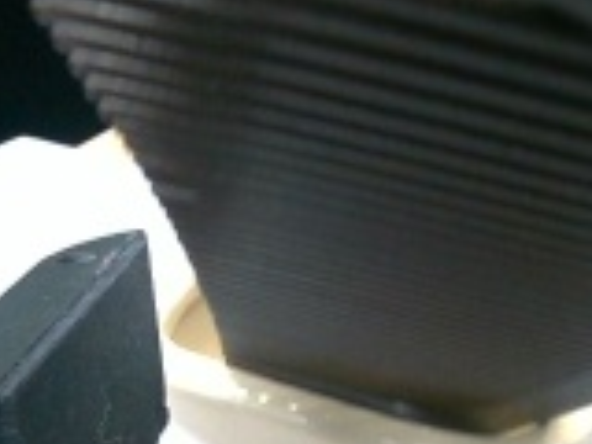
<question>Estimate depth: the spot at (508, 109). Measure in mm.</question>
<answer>61 mm</answer>
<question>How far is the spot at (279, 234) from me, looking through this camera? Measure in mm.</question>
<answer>87 mm</answer>
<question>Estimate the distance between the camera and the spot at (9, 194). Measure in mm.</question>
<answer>443 mm</answer>
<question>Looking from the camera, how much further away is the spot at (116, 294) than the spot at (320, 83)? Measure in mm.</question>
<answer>26 mm</answer>
